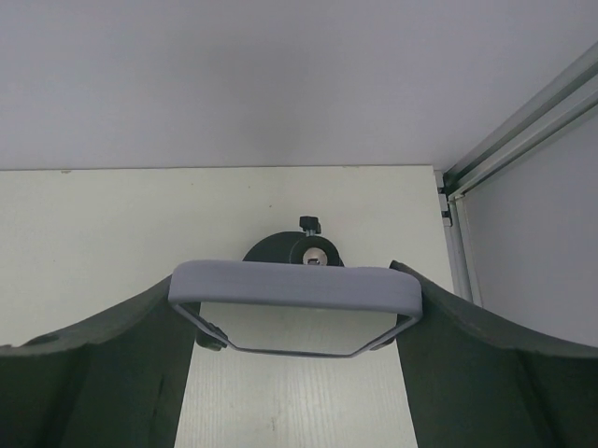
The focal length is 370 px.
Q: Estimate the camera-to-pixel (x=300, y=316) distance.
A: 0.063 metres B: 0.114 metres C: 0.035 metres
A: B
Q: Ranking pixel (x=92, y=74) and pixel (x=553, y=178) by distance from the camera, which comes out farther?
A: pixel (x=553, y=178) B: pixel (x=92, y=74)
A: A
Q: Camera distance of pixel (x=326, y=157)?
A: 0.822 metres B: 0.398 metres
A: B
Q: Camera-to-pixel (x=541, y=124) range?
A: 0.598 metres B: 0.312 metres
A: B
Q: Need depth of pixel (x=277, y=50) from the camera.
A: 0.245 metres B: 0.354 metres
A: A
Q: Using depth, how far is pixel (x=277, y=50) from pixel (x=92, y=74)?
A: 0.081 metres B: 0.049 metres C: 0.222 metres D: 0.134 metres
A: D
